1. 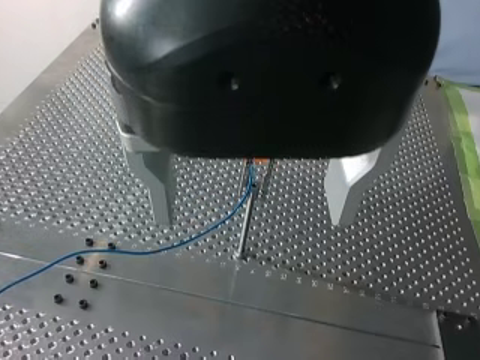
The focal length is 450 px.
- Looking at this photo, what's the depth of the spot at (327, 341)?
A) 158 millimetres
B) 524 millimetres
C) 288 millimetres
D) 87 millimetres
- B
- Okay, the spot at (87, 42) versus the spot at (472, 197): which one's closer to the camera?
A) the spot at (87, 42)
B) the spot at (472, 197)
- B
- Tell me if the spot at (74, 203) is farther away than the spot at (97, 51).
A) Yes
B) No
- B
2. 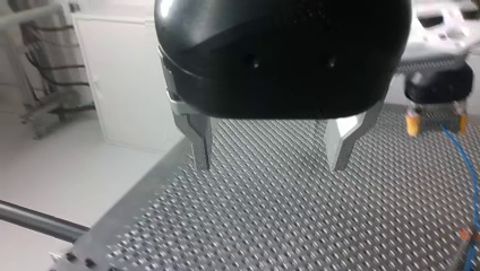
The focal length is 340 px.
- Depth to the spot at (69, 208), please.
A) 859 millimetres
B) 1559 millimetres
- B
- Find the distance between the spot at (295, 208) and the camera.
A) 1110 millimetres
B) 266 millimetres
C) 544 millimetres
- C
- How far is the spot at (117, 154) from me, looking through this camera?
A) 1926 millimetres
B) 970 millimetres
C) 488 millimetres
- A
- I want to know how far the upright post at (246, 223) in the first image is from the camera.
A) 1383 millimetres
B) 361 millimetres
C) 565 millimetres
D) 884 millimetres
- C
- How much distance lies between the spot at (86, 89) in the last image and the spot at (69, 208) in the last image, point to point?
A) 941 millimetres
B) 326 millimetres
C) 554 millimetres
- A
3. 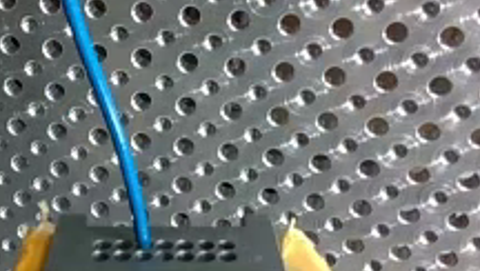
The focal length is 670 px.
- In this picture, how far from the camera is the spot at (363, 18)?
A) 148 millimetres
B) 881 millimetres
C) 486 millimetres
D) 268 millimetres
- D
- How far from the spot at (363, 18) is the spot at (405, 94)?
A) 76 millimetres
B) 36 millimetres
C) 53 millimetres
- B
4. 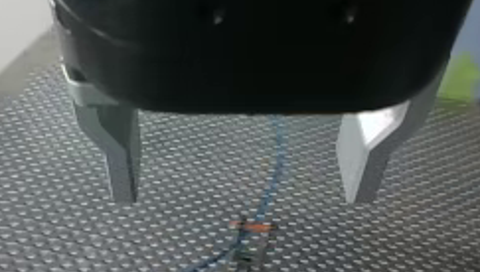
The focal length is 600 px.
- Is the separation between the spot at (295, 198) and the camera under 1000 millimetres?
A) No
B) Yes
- B
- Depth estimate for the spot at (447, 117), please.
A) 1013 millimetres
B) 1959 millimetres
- A
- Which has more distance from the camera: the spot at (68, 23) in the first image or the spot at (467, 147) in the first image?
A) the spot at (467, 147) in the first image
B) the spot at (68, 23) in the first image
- B
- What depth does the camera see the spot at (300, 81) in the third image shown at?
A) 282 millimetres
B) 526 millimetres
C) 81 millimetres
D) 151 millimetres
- A
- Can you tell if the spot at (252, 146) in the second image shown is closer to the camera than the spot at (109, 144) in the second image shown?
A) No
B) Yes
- B
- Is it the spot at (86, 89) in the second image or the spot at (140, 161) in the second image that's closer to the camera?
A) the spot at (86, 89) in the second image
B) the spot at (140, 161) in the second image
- B
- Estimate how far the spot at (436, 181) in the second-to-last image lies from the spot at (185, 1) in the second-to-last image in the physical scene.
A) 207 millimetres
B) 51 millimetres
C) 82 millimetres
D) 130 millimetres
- D
